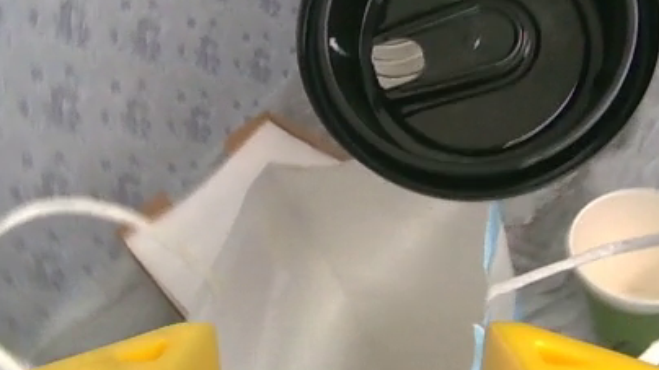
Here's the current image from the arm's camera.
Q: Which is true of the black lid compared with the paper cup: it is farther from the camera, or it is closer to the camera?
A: Closer.
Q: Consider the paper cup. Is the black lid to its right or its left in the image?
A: Left.
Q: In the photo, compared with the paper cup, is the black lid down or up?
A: Up.
